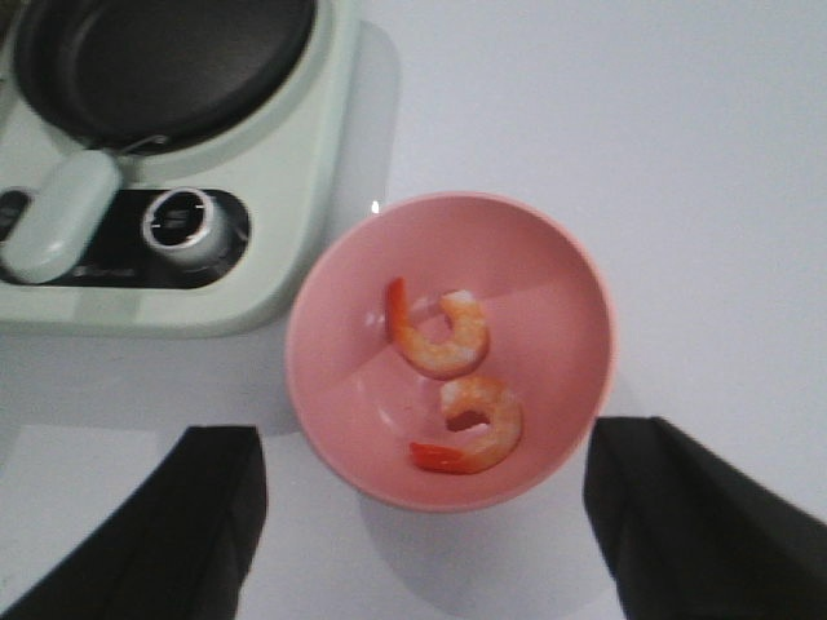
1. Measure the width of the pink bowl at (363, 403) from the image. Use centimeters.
12.9
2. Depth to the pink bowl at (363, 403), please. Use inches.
11.5
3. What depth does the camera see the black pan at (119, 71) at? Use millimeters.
344
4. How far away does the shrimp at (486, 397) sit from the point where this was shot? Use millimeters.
286
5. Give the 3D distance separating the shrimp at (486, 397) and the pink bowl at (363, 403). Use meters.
0.056
